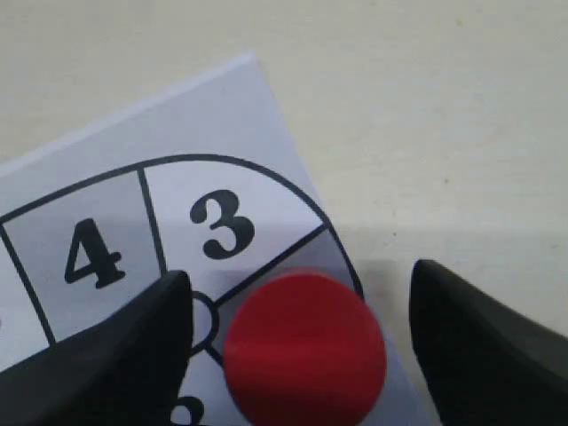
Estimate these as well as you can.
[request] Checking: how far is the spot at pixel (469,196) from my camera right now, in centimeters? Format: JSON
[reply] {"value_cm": 14.7}
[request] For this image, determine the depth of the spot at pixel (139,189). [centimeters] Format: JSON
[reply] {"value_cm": 15.1}
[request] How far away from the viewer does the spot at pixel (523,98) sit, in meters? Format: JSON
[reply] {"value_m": 0.151}
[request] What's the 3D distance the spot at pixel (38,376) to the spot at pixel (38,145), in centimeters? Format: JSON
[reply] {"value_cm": 10.8}
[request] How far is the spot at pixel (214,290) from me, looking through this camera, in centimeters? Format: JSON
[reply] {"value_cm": 14.6}
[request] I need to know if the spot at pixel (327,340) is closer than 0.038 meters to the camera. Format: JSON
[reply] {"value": false}
